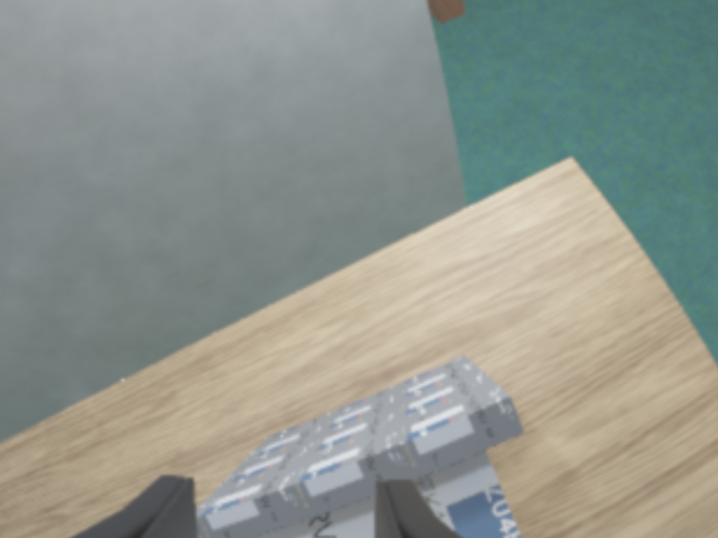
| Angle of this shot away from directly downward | 31° |
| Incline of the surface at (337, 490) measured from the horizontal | 27° |
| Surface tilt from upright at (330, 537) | 90° |
